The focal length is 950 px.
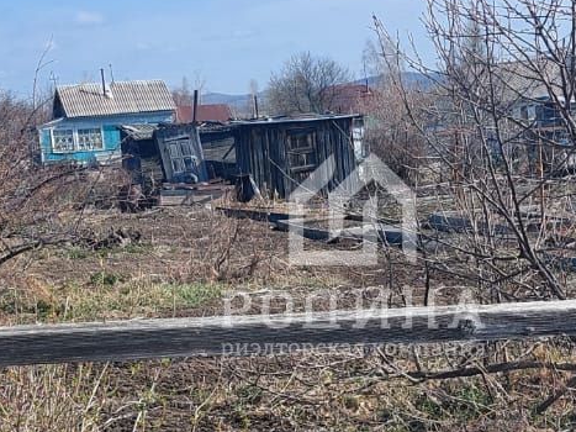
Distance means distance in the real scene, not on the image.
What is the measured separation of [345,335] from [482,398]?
91.5 inches

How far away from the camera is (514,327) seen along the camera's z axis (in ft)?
9.99

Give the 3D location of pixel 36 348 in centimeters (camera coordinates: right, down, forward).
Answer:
(-74, 39, 286)

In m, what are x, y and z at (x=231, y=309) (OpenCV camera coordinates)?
(-0.53, 0.87, 8.95)

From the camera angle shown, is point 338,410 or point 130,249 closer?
point 338,410

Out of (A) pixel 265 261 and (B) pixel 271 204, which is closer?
(A) pixel 265 261

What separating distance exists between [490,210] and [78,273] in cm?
762

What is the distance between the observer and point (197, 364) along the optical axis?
6.56 meters

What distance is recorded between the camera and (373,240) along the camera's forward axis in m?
12.4

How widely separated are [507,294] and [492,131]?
0.94m

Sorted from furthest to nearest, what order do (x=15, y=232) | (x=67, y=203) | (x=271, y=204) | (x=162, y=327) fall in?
1. (x=271, y=204)
2. (x=67, y=203)
3. (x=15, y=232)
4. (x=162, y=327)

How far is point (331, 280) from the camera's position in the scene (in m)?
10.7

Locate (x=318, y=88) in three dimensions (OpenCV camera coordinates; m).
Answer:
(1.97, -8.02, 60.48)

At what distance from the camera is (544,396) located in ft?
15.9

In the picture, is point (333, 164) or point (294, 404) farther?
point (333, 164)

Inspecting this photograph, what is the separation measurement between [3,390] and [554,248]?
9.48 feet

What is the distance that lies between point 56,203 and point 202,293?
2368 mm

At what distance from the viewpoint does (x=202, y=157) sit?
31227 millimetres

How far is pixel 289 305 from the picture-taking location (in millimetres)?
8874

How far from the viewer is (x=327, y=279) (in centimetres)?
1076

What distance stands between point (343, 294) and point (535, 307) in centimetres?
606

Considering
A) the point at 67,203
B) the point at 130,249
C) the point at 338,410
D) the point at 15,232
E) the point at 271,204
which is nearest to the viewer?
the point at 338,410

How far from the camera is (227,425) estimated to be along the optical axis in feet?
17.6
